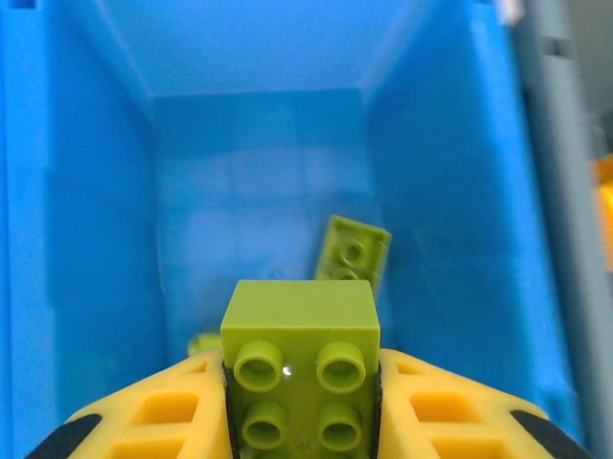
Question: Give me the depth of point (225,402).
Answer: Approximately 6.8 cm

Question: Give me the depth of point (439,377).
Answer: Approximately 7.4 cm

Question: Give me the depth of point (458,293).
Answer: Approximately 14.3 cm

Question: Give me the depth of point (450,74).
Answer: Approximately 13.7 cm

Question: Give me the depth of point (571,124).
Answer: Approximately 11.7 cm

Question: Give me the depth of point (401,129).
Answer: Approximately 18.1 cm

